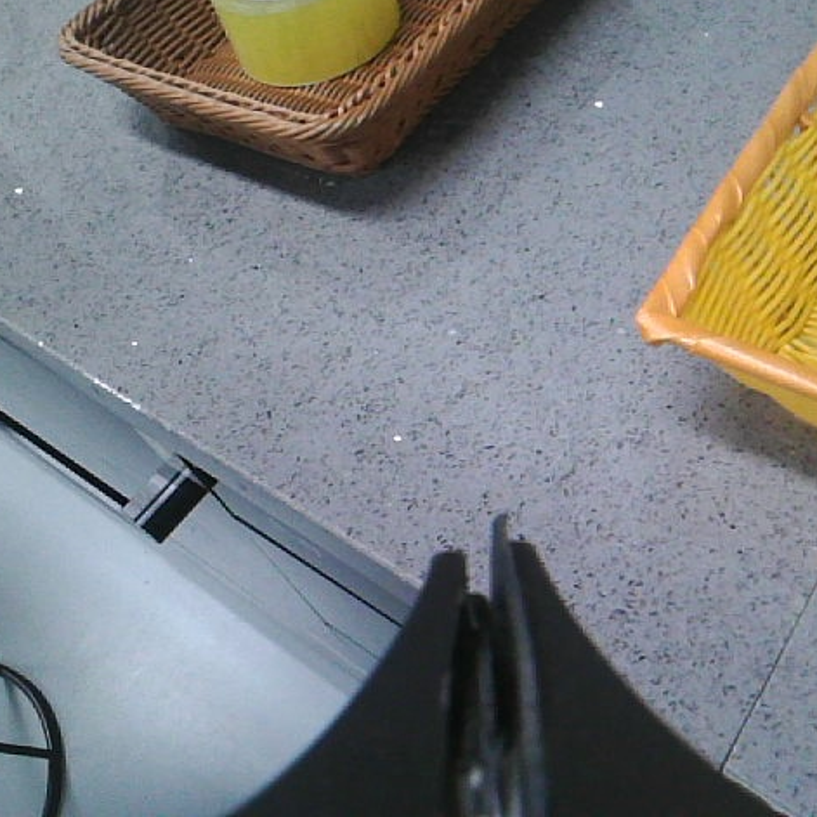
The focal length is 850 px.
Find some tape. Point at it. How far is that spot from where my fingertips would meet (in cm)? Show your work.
Where the fingertips would meet: at (491, 615), depth ≈ 11.7 cm
Tape: at (295, 35), depth ≈ 50.9 cm
Forward = object depth − fingertip depth = 50.9 − 11.7 = 39.2 cm
Right of the fingertips ≈ -10.6 cm
Down from the fingertips ≈ -23.6 cm
Distance = √(forward² + right² + down²) = √(39.2² + (-10.6)² + (-23.6)²) = 47.0 cm
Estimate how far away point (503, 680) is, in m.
0.09
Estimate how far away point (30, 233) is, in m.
0.52
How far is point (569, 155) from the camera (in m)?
0.47
